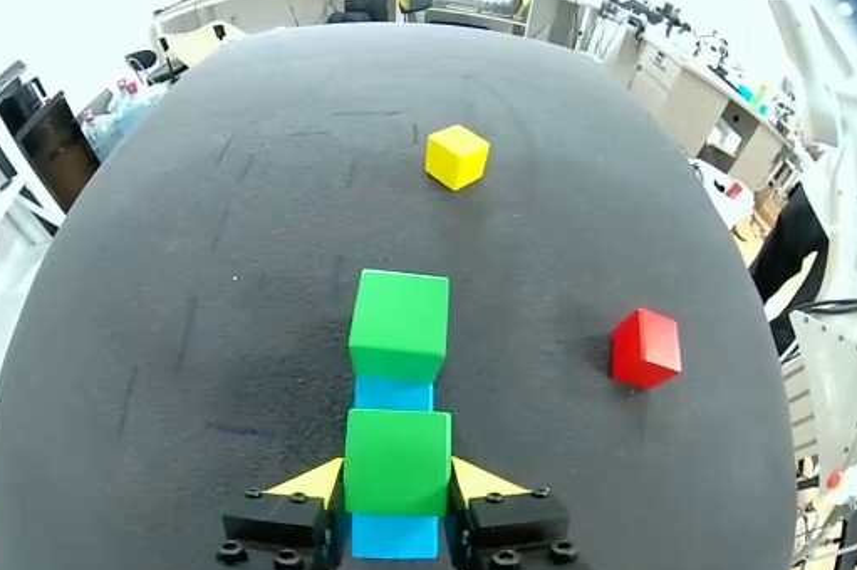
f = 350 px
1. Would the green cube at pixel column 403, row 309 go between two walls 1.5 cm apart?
No
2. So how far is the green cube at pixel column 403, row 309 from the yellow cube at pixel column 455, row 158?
About 14.0 cm
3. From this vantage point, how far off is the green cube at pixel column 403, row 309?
About 11.4 cm
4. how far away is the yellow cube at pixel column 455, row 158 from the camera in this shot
About 20.3 cm
